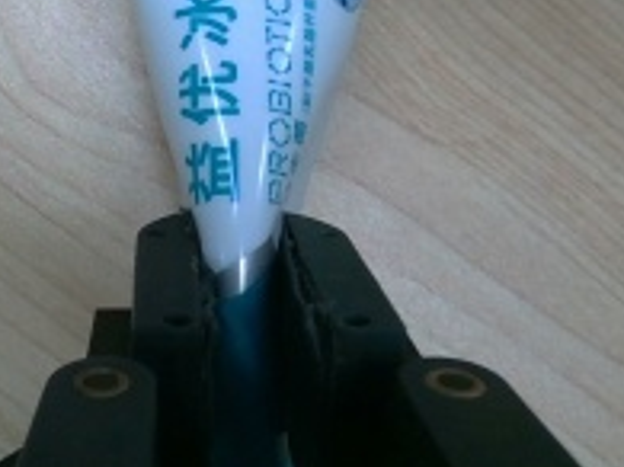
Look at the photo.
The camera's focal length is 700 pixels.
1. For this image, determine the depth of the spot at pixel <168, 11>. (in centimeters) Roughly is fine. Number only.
9
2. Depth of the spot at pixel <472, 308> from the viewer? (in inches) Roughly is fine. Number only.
5
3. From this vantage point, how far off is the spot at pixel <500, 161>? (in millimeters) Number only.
134
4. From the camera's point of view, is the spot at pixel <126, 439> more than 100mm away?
no
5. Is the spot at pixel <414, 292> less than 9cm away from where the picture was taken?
no
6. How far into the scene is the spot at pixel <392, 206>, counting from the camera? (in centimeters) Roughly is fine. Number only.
13
